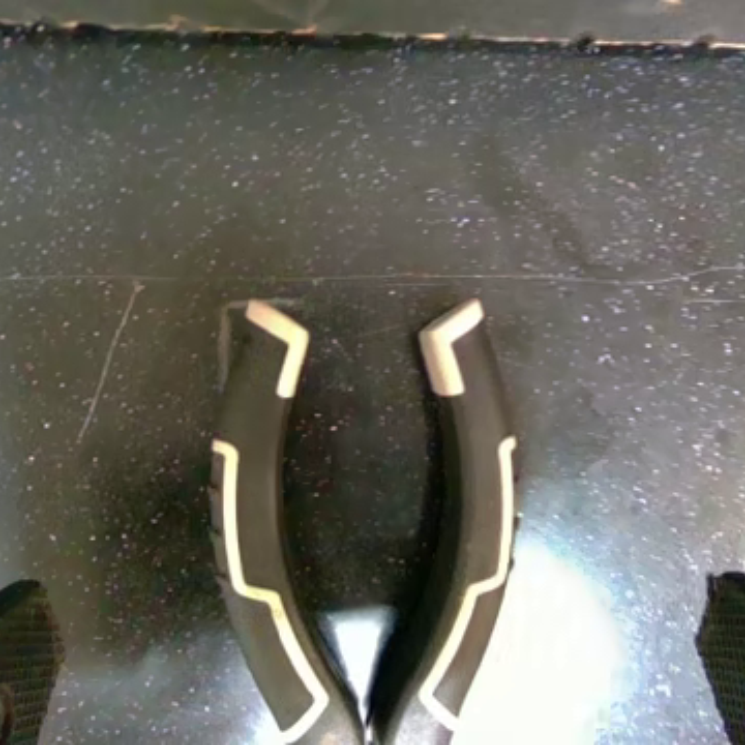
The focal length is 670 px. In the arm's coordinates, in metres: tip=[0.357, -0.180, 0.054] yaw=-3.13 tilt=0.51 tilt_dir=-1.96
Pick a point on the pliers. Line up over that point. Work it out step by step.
Pliers: pixel (251, 516)
Going straight down, the gripper lands at: (337, 551)
Offset right in the picture ≈ -0.017 m
Offset up in the picture ≈ 0.010 m
Picture right, in the arm's axes = (cos(yaw), sin(yaw)) = (cos(-3.13), sin(-3.13)) = (-1.000, -0.012)
Picture up, in the arm's axes = (-sin(yaw), cos(yaw)) = (0.012, -1.000)
Move = offset right × picture right + offset up × picture up = -0.017 × (-1.000, -0.012) + 0.010 × (0.012, -1.000) = (0.017, -0.010) m
Target = tip + move = (0.357, -0.180) + (0.017, -0.010) = (0.374, -0.190) m
Distance to move = √(0.017² + (-0.010)²) = 0.01972 m
Lined up already (within 0.02 m)? 0.01972 < 0.02, so yes
